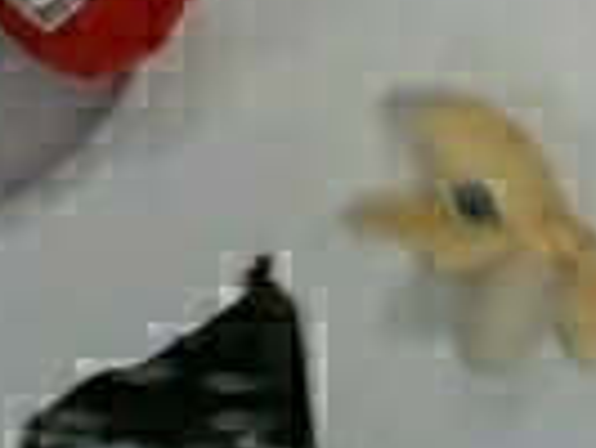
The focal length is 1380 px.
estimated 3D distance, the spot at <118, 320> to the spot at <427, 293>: 12.2 centimetres
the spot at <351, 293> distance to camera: 55.1 centimetres
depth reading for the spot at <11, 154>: 53.7 centimetres
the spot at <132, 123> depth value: 54.5 centimetres
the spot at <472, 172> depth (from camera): 54.6 centimetres
